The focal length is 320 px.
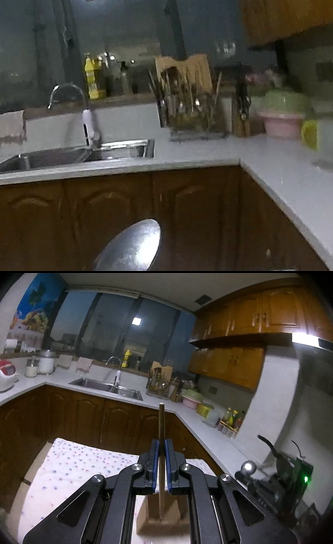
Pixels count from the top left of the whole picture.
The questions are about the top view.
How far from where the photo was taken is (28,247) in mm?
1262

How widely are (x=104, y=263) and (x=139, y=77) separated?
1742 millimetres

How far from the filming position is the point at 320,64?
57.71 inches

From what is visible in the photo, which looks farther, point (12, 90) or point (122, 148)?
point (12, 90)

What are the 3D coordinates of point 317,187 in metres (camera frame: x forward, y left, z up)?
(0.815, -0.437, -0.121)

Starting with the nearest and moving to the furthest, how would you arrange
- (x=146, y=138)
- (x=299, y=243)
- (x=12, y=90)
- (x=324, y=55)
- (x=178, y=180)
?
(x=299, y=243), (x=178, y=180), (x=324, y=55), (x=146, y=138), (x=12, y=90)

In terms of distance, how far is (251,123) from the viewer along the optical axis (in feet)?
5.360

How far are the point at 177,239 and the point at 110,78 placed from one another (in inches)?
38.94

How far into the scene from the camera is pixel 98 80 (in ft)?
5.613

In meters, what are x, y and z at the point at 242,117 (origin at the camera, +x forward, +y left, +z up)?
(1.568, -0.385, 0.101)

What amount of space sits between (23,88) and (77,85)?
384 millimetres

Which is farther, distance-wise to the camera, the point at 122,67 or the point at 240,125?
the point at 122,67

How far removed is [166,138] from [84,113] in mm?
453

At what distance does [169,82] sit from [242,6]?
2.322 ft

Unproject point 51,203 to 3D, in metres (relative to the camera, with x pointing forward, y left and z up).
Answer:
(1.234, 0.482, -0.280)

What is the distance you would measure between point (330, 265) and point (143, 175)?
85.4 cm

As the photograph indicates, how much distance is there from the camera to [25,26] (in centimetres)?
184.0

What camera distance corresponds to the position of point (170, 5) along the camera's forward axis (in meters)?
1.847

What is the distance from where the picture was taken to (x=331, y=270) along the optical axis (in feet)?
1.557

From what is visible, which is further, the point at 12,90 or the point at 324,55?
the point at 12,90

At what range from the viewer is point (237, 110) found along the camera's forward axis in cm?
158.2

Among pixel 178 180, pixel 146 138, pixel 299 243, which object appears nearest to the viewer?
pixel 299 243

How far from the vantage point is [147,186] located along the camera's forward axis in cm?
123.7
